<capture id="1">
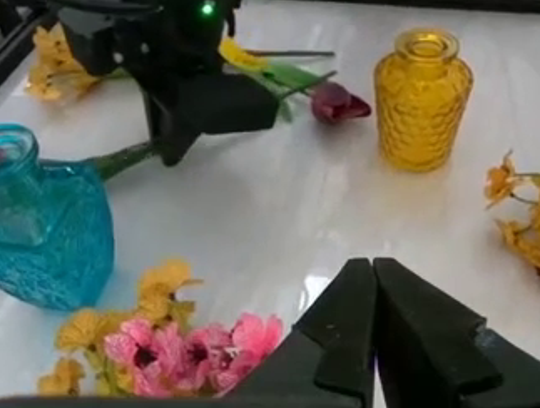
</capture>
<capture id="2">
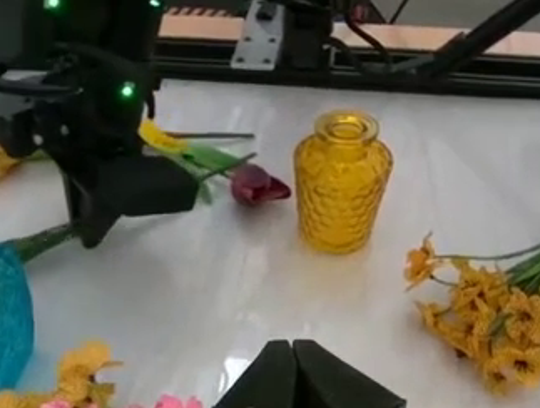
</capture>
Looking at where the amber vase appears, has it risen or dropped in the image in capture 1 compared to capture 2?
risen

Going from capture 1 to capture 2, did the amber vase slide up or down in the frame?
down

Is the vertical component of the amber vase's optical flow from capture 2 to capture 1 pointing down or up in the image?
up

